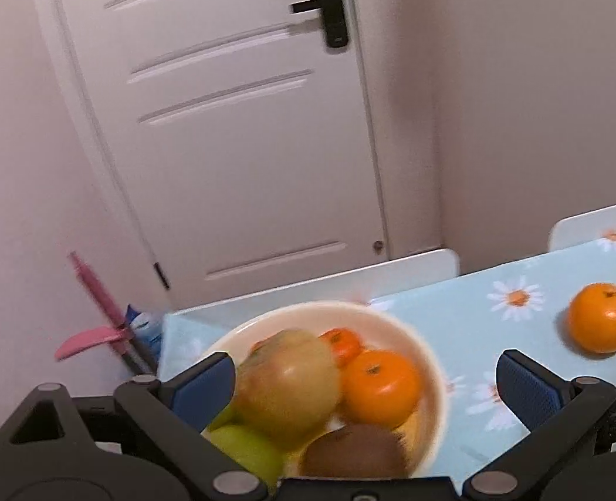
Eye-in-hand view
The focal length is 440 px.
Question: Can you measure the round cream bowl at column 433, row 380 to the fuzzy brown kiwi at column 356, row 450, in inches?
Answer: 3.0 in.

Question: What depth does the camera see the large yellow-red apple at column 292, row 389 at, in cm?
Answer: 24.0 cm.

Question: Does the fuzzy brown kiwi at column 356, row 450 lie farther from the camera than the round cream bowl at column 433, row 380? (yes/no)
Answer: No.

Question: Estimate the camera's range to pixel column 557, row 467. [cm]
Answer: 5.9 cm.

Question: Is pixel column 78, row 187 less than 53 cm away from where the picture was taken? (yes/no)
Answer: No.

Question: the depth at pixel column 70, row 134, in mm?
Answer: 1059 mm.

